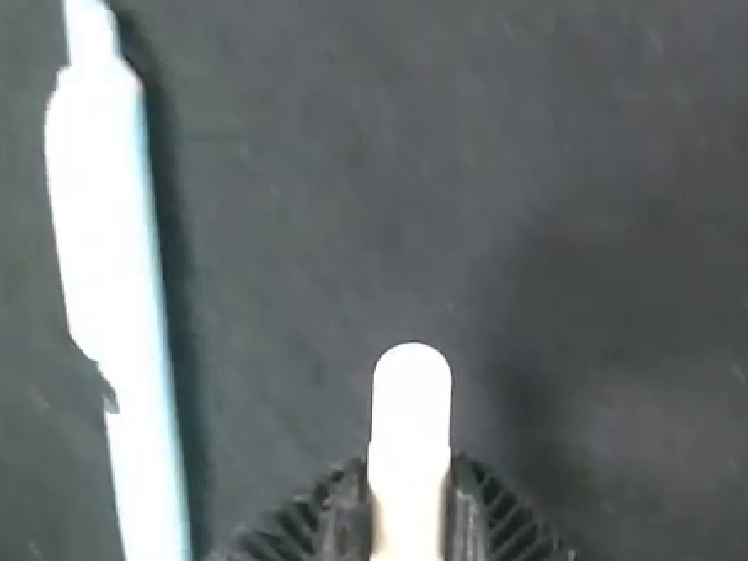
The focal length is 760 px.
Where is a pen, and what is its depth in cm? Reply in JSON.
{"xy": [115, 322], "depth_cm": 13.9}
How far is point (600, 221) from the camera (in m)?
0.130
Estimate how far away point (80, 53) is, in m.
0.122
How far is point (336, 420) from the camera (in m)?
0.150
